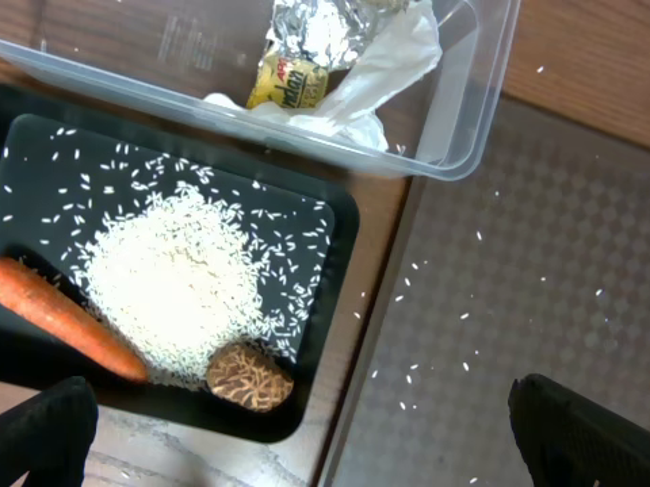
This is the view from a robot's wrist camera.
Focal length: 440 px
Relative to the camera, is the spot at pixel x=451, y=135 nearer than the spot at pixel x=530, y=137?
Yes.
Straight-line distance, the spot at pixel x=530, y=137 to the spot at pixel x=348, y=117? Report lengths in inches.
7.0 inches
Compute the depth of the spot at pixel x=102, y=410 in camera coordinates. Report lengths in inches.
It's roughly 12.8 inches from the lens.
